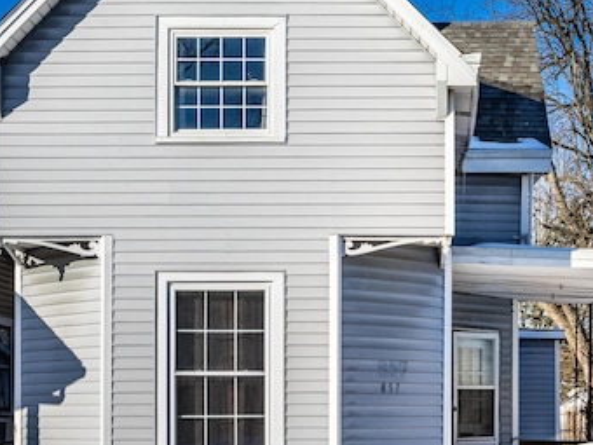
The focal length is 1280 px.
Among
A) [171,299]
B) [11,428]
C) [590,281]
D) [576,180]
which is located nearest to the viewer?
[171,299]

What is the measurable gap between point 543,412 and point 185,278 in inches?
347

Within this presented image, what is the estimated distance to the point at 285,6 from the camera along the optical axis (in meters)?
12.7

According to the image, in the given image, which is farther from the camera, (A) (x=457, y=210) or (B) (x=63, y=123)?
(A) (x=457, y=210)

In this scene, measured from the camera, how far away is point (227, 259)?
12509 millimetres

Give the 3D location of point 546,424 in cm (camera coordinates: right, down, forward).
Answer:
(380, 307, 1939)

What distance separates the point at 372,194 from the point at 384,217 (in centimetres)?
25

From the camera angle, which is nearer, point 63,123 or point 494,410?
point 63,123

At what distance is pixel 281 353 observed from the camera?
489 inches

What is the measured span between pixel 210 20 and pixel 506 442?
7.38 metres

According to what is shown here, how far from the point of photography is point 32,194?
1260 centimetres

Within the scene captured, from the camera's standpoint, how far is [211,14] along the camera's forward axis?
1273cm

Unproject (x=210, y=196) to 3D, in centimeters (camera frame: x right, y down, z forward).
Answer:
(-85, -26, 1257)

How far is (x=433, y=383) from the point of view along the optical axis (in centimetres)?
1316

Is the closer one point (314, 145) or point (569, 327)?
point (314, 145)

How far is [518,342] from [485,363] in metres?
1.35

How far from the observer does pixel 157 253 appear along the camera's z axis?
12519 millimetres

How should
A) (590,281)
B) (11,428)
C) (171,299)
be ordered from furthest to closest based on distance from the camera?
(11,428), (590,281), (171,299)

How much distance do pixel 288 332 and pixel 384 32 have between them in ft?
10.2

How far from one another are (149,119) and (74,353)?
8.05ft

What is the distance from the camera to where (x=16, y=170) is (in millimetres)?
12616

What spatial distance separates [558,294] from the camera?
16.7 m

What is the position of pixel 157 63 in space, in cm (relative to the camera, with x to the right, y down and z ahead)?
(-138, -158, 1269)
